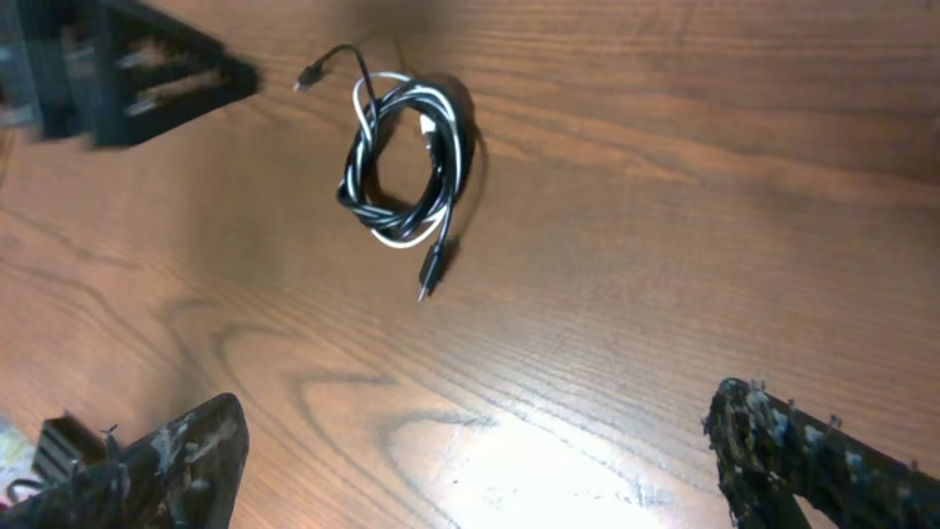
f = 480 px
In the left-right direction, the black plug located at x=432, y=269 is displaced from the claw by 25 millimeters to the left.
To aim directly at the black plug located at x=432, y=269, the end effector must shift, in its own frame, down.
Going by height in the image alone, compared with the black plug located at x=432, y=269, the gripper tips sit lower.
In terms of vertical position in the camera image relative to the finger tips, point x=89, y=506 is further down.
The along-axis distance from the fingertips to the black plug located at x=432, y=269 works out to 236 millimeters.
